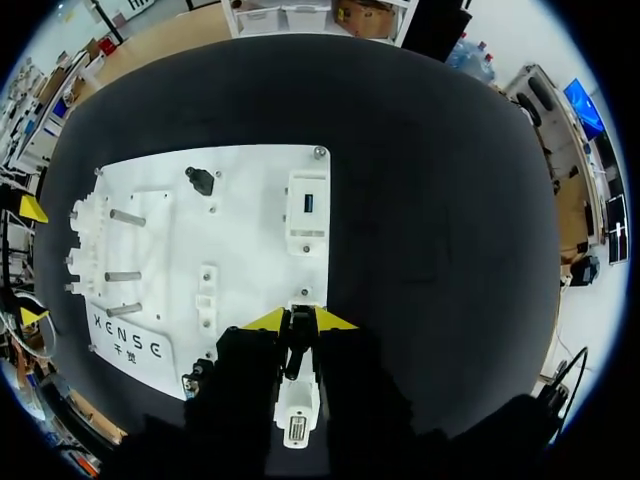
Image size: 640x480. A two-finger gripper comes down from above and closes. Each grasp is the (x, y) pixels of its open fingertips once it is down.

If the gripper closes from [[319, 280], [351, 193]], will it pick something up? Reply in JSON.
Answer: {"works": false, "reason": "slips"}

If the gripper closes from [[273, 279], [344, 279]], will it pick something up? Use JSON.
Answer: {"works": false, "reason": "misses"}

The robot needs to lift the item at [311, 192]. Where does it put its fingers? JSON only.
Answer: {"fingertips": [[273, 209], [342, 212]]}

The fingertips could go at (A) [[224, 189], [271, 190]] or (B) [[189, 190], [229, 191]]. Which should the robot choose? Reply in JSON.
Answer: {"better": "B", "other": "misses"}

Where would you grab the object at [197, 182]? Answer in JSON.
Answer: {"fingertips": [[183, 185], [237, 193]]}

